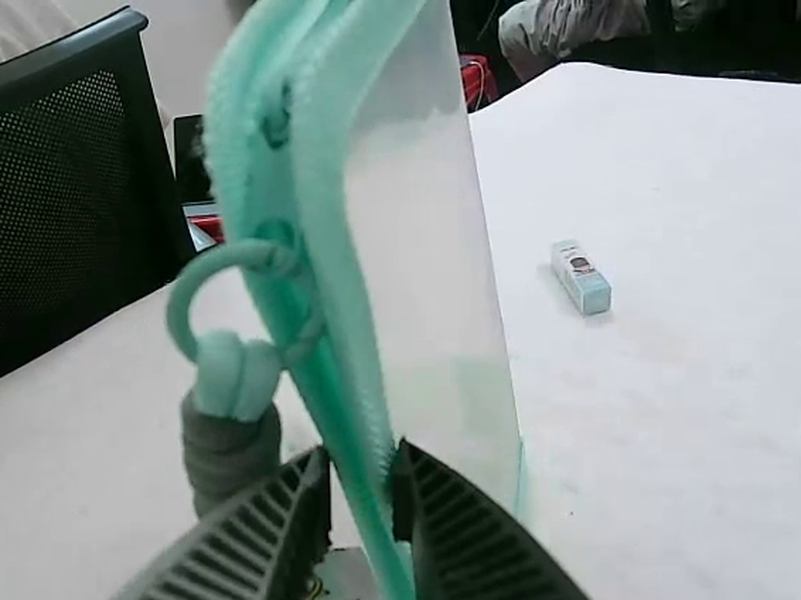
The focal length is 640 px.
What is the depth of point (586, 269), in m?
0.379
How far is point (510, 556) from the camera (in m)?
0.097
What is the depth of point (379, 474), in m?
0.132
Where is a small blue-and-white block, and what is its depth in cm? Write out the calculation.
Location: (579, 276)
Edges: (564, 288), (594, 267)
Apparent span = √((594 − 564)² + (288 − 267)²) = 37 px
Real span ≈ 2.1 cm
Distance = focal length × real span ÷ apparent span = 640 × 2.1 ÷ 37 = 36.3 cm
